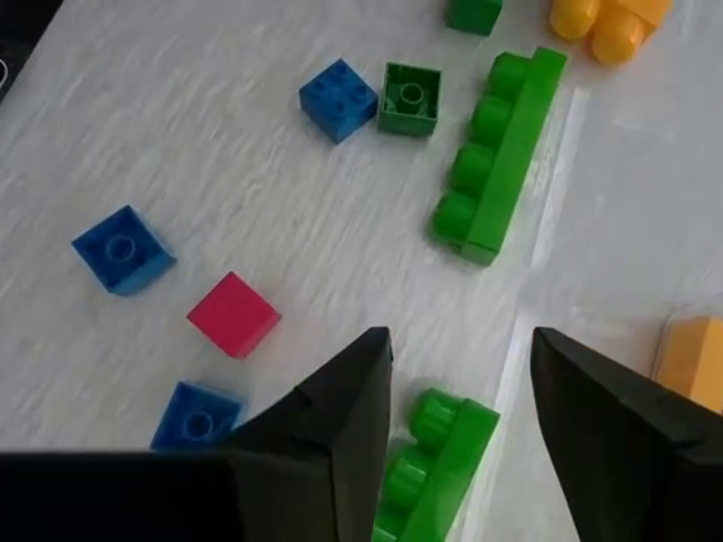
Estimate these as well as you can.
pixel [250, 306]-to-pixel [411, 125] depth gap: 39 mm
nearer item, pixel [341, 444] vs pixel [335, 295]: pixel [341, 444]
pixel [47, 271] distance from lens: 269 mm
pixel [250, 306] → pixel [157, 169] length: 104 mm
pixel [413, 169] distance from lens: 287 mm
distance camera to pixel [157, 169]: 281 mm
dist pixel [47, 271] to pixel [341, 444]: 262 mm
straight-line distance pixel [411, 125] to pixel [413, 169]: 25 mm
